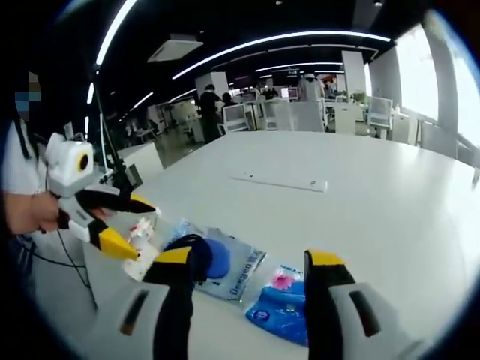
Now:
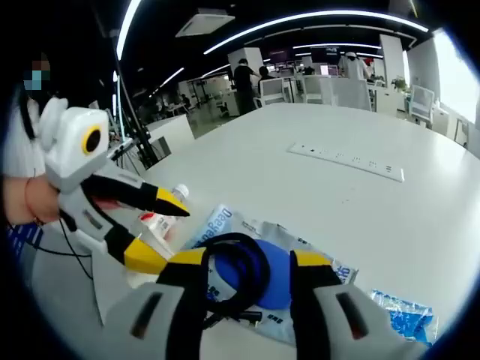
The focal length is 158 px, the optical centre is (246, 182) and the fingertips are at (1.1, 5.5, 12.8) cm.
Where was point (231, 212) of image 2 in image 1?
[189, 223]
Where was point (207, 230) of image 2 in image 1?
[174, 235]
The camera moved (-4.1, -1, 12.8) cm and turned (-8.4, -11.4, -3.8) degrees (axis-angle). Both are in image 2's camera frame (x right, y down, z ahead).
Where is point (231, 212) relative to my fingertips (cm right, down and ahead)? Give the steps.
Same point in image 1: (189, 223)
Lens distortion: too large to triangulate
Estimated depth ≈ 23.2 cm
Right of the camera = (x − centre x) × depth ÷ focal length = (231 − 246) × 23.2 ÷ 158 = -2.2 cm
Down from the camera = (y − centre y) × depth ÷ focal length = (212 − 182) × 23.2 ÷ 158 = 4.4 cm
Offset = (right, down, depth) − fingertips = (-2.2, 4.4, 23.2) − (1.1, 5.5, 12.8) = (-3.3, -1.1, 10.4) cm
Between the fingers? no
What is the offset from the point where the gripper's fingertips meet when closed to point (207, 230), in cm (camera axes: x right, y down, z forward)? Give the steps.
Same point in image 1: (174, 235)
Lens distortion: too large to triangulate
Estimated depth ≈ 21.3 cm
Right of the camera ≈ -5.6 cm
Down from the camera ≈ 6.9 cm
Offset = (right, down, depth) − fingertips = (-5.6, 6.9, 21.3) − (1.1, 5.5, 12.8) = (-6.7, 1.4, 8.5) cm
Between the fingers? no
